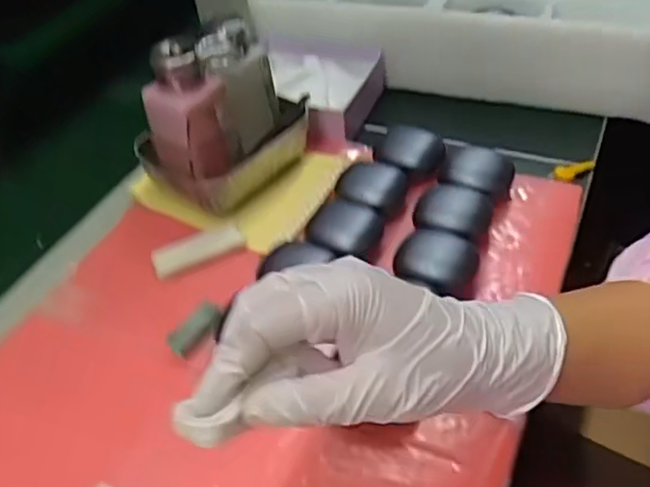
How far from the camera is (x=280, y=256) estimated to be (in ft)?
1.505

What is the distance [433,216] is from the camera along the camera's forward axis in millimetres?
482

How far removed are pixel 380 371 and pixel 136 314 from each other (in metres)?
0.256

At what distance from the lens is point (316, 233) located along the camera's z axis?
0.476 m

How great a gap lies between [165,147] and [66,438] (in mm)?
226

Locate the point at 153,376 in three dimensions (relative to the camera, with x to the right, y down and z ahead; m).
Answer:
(-0.113, 0.088, 0.427)

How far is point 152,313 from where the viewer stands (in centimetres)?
46.4

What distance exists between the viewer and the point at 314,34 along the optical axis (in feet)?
2.110

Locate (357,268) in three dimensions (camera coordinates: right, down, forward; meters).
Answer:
(0.014, 0.010, 0.275)

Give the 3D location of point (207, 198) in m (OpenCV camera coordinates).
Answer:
(-0.091, -0.035, 0.505)

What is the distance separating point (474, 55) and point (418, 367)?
1.405ft

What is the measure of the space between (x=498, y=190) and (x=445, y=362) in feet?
0.877

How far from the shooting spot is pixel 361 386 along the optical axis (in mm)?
261

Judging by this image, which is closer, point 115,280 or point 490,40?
point 115,280

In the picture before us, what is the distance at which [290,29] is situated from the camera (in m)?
0.657

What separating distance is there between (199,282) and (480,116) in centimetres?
34.0

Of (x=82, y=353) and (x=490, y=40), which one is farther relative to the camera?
(x=490, y=40)

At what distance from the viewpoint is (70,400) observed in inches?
16.63

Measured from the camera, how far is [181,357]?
42.8cm

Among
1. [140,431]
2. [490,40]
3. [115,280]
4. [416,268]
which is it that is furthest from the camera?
[490,40]

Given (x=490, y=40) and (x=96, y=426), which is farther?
(x=490, y=40)

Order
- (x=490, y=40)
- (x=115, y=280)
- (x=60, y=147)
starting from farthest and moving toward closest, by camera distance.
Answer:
(x=60, y=147) → (x=490, y=40) → (x=115, y=280)

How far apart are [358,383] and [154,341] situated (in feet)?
0.739
